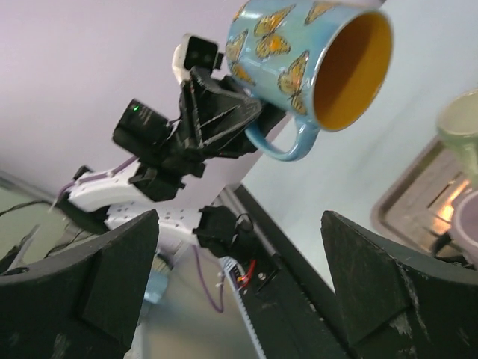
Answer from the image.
**Moving forward 2in, would the gripper's fingertips go farther than the mug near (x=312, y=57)?**
nope

**Based on the image, should the gripper go left or right to retreat from the handle?**
left

**In the camera image, which side of the hand is the mug on: right or left?**
right

**Moving the handle toward the mug: up or down, as seen in the picture?**
up

